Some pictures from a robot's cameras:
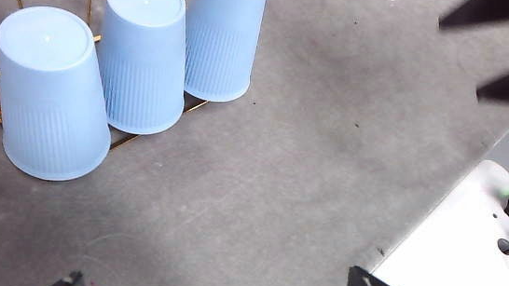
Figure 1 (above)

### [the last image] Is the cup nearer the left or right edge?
left

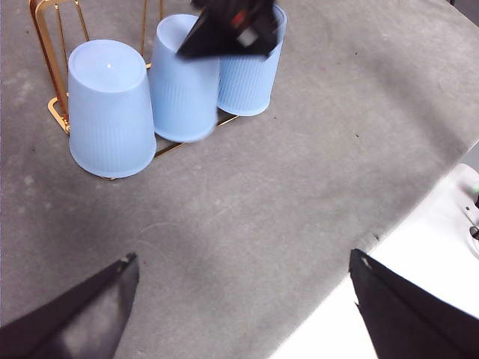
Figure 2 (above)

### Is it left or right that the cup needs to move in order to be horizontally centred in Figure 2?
right

